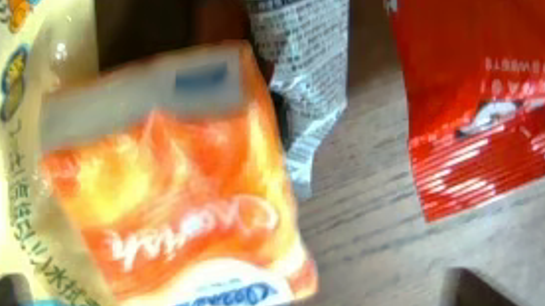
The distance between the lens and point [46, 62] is 13.6 cm.
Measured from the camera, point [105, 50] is 18.9 cm away.
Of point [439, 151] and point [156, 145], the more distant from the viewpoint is point [439, 151].
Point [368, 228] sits 24.6 cm from the camera.
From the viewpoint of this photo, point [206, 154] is 14.7 cm away.
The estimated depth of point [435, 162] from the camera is 20.0 cm.
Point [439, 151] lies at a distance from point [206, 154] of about 8.4 cm.
